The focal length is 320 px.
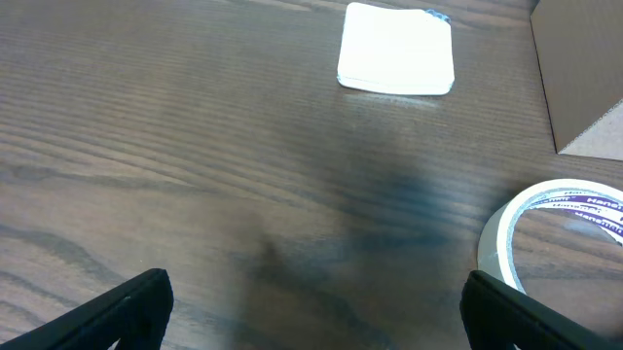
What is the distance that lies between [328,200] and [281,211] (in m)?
0.029

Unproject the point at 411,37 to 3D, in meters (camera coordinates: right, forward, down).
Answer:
(0.069, 0.226, -0.099)

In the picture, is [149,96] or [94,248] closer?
[94,248]

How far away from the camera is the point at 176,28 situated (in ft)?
0.889

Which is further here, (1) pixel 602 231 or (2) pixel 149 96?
(2) pixel 149 96

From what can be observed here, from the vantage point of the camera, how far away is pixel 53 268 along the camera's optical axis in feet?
0.592

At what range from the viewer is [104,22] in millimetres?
280

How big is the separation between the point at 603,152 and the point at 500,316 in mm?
176

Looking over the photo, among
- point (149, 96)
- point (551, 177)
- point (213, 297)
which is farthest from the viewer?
point (149, 96)

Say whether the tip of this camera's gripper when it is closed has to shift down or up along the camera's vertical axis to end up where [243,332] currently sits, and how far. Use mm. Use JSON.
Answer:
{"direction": "down", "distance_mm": 46}

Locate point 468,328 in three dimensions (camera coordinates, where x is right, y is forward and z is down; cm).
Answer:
(4.5, 9.2, 4.5)

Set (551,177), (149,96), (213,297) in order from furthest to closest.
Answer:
(149,96)
(551,177)
(213,297)

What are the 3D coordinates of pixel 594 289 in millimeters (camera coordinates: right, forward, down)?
(144, 161, 59)

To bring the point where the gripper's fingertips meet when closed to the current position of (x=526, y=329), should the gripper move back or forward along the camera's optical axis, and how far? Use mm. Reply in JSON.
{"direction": "back", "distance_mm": 28}

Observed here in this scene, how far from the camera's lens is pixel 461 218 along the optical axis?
18.2 centimetres

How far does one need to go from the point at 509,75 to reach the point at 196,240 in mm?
243

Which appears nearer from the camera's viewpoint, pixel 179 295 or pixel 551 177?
pixel 179 295

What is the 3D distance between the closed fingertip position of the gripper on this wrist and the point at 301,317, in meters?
0.078

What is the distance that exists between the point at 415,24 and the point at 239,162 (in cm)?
16.2

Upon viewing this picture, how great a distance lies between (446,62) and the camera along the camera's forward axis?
21.4 centimetres

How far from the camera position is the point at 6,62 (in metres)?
0.262

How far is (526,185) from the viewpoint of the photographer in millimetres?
189

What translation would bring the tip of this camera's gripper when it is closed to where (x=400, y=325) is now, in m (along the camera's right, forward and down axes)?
(0.044, 0.063, 0.042)

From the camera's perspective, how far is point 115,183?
0.670 ft

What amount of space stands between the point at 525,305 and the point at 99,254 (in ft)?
0.679

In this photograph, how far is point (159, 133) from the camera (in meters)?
0.220
